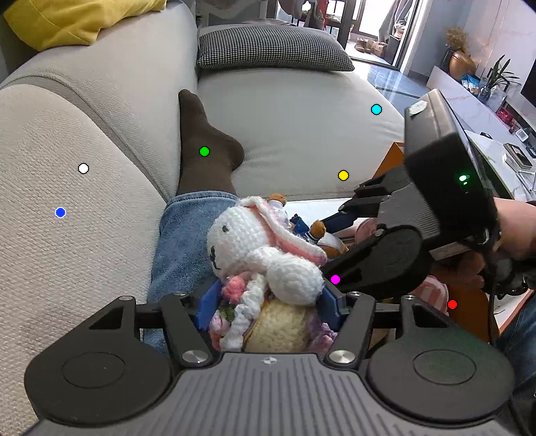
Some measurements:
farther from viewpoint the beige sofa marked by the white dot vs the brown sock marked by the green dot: the brown sock
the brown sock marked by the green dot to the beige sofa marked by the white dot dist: 22.2 cm
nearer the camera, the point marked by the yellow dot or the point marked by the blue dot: the point marked by the blue dot
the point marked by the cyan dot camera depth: 60.7 cm
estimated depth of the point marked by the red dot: 23.2 cm
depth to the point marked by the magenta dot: 17.9 cm
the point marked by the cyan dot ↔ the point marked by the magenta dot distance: 61.4 cm
